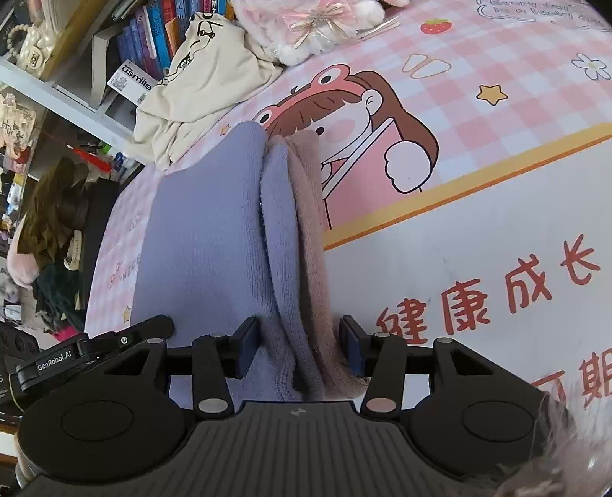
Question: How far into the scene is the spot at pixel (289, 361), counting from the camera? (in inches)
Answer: 5.2 in

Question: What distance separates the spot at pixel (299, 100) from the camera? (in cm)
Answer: 28.7 cm

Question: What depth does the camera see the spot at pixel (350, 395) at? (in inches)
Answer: 5.2 in

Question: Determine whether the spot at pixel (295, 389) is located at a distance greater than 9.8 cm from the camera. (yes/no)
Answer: Yes

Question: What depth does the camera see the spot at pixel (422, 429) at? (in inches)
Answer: 1.8 in

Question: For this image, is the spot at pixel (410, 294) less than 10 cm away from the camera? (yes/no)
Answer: No

